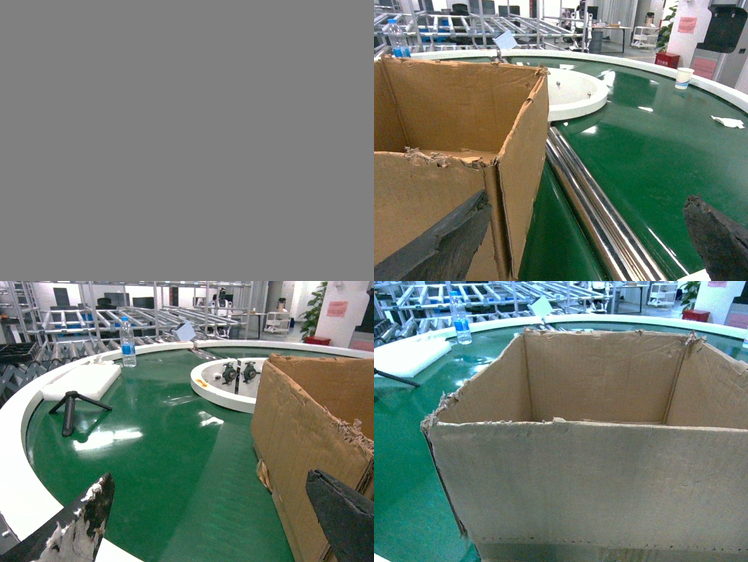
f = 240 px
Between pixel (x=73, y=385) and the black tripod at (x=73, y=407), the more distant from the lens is pixel (x=73, y=385).
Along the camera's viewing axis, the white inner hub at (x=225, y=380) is 108.0 centimeters out.
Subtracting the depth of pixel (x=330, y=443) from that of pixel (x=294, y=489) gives 7.9 centimeters.
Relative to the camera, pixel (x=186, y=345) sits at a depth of 147.1 centimeters.
